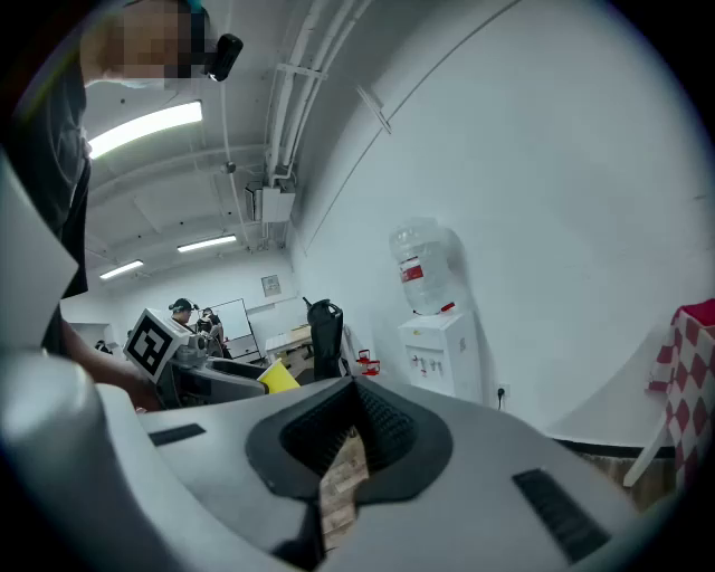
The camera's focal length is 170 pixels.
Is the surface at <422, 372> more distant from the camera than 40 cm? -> Yes.
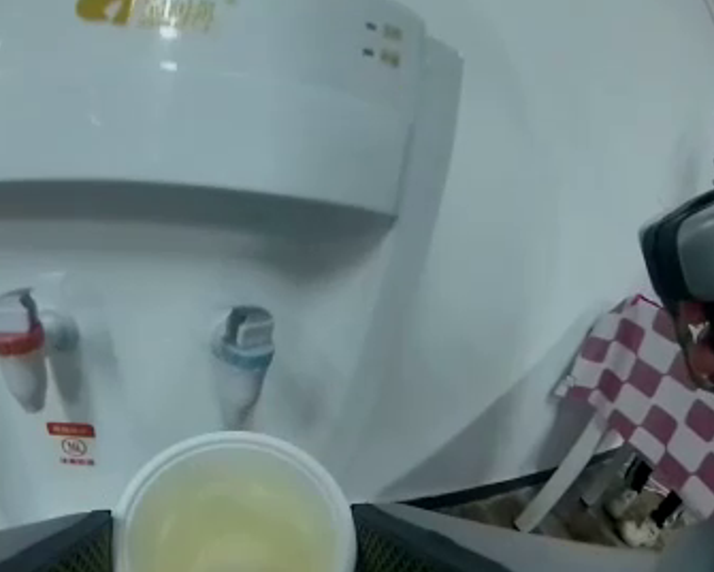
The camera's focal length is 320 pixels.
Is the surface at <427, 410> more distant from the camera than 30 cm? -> Yes.
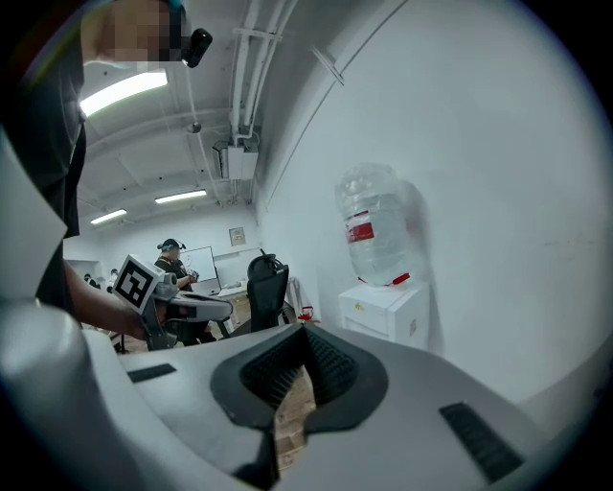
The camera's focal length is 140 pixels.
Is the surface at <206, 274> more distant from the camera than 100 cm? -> Yes.
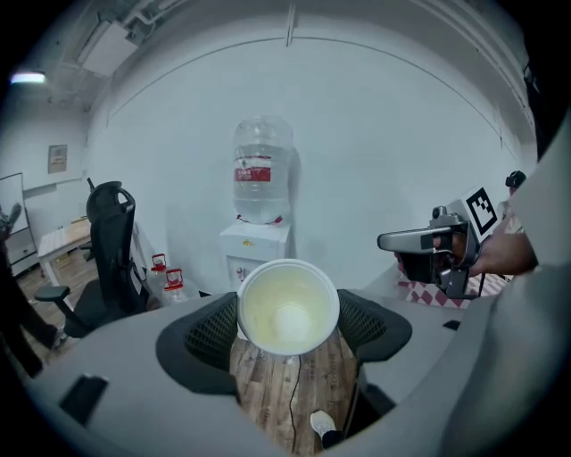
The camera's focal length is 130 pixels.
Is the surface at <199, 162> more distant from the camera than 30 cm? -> Yes.
